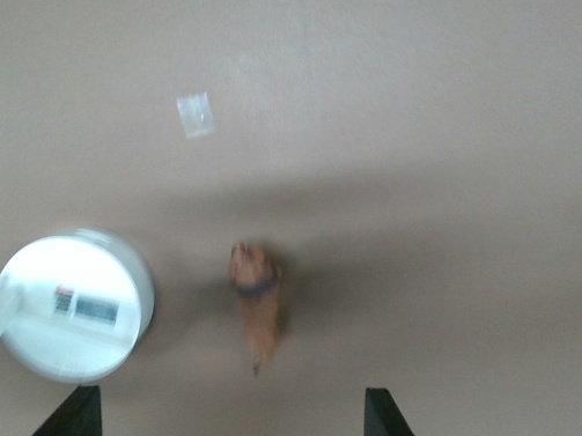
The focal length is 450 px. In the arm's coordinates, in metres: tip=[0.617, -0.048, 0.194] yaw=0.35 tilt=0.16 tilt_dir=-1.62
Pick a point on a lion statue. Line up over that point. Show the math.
Lion statue: at (259, 313)
Going straight down, the gripper lands at: (260, 273)
Error right in the image ≈ -0.002 m
Error up in the image ≈ -0.034 m
Image right, in the arm's axes = (cos(yaw), sin(yaw)) = (cos(0.35), sin(0.35)) = (0.939, 0.343)
Image up, in the arm's axes = (-sin(yaw), cos(yaw)) = (-0.343, 0.939)
Move = error right × image right + error up × image up = -0.002 × (0.939, 0.343) + (-0.034) × (-0.343, 0.939) = (0.010, -0.033) m
Goal = tip + move = (0.617, -0.048) + (0.010, -0.033) = (0.627, -0.081) m
Length of the move = √(0.010² + (-0.033)²) = 0.034 m
Lined up already (within 0.02 m)? 0.034 ≥ 0.02, so no
